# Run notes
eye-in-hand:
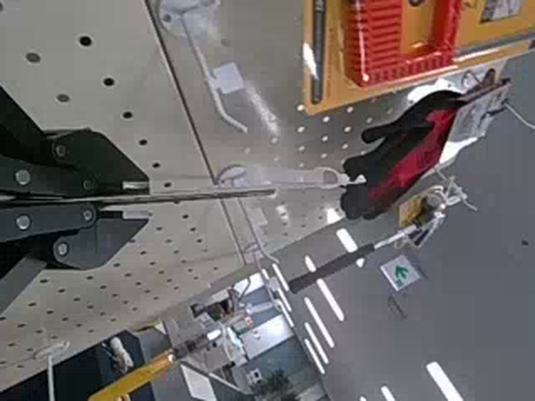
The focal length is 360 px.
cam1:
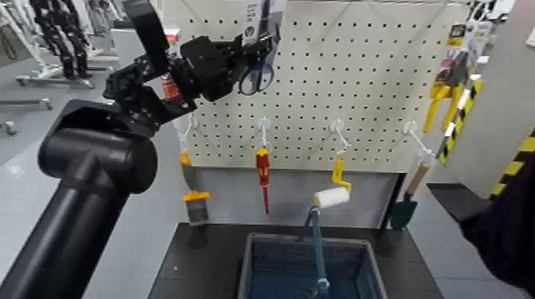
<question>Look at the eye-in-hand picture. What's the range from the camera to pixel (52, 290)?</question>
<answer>38.0 centimetres</answer>
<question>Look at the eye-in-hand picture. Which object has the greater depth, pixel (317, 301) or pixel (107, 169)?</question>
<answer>pixel (317, 301)</answer>
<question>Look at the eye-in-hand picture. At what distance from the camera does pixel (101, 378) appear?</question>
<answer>151.3 centimetres</answer>
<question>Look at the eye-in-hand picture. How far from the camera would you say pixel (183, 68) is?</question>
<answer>25.6 centimetres</answer>
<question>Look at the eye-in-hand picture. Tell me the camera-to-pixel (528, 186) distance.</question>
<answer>144.4 centimetres</answer>
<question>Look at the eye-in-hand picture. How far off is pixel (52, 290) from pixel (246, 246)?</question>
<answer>22.6 centimetres</answer>
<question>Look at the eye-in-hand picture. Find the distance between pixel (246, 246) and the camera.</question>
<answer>50.4 centimetres</answer>
